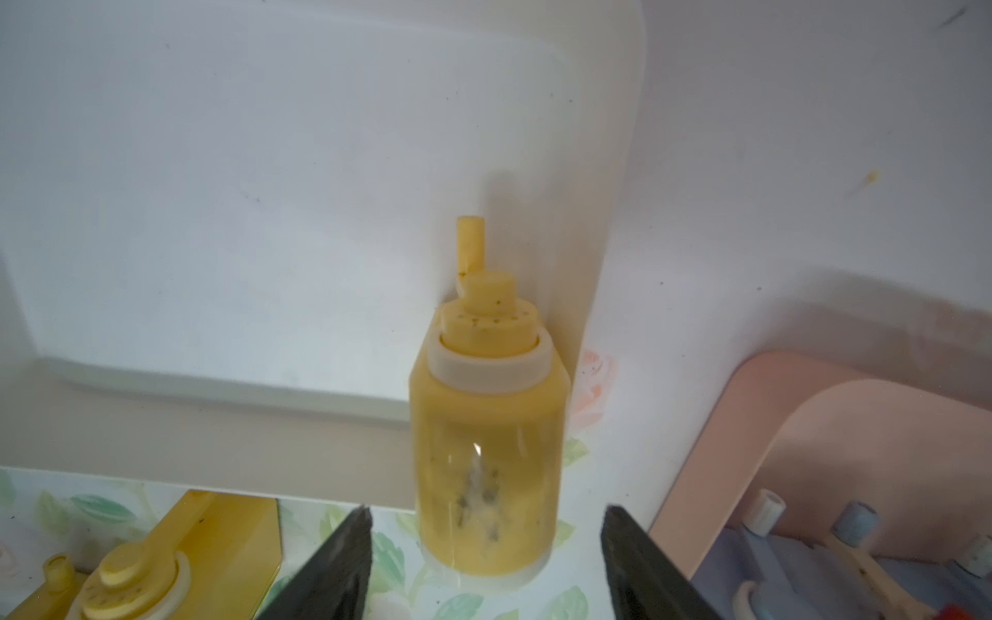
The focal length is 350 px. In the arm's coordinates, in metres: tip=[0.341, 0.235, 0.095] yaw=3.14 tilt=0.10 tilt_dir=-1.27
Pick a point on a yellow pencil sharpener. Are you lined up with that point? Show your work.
Yellow pencil sharpener: at (485, 430)
Where the gripper would land: (489, 520)
Offset right in the image ≈ -0.001 m
Offset up in the image ≈ 0.028 m
Image right, in the arm's axes = (cos(yaw), sin(yaw)) = (cos(3.14), sin(3.14)) = (-1.000, 0.002)
Image up, in the arm's axes = (-sin(yaw), cos(yaw)) = (-0.002, -1.000)
Move = offset right × image right + offset up × image up = -0.001 × (-1.000, 0.002) + 0.028 × (-0.002, -1.000) = (0.001, -0.028) m
New position = tip + move = (0.341, 0.235) + (0.001, -0.028) = (0.342, 0.207) m
Distance to move = √(0.001² + (-0.028)²) = 0.028 m
Lined up (within 0.02 m)? 0.028 ≥ 0.02, so no
